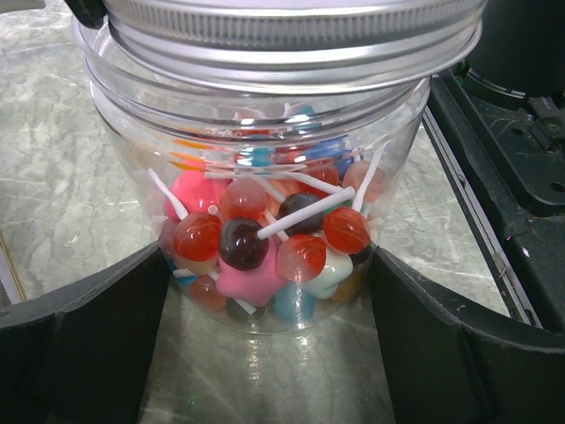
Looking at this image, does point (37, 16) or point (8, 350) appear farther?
point (37, 16)

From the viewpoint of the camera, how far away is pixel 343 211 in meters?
0.097

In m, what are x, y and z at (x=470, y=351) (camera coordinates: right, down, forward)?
(0.035, 0.026, 0.068)

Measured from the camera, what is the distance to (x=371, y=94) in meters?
0.070

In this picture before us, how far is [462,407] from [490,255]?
0.106m

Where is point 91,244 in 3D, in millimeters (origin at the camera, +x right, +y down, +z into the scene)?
(-83, 14, 160)

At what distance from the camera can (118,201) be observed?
176 millimetres

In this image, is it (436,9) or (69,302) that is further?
(69,302)

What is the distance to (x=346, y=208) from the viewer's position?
0.096 m

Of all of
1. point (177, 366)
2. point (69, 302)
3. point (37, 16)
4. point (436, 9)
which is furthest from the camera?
point (37, 16)

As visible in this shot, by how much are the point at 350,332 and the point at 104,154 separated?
15.4 cm

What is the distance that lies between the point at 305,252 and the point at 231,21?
63 millimetres

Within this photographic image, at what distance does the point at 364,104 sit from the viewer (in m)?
0.069

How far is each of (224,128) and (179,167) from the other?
1.7 centimetres

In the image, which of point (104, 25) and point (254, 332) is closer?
point (104, 25)

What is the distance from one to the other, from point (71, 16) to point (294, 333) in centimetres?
32.0

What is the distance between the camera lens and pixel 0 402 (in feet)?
0.210

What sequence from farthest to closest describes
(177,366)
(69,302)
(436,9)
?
(177,366) → (69,302) → (436,9)

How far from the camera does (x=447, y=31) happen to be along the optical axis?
0.064 m

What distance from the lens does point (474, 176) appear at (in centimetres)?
18.8

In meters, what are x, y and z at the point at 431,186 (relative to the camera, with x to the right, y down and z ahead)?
(0.074, -0.013, 0.182)

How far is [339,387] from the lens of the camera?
12.4 centimetres

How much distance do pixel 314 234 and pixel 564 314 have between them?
0.111 m
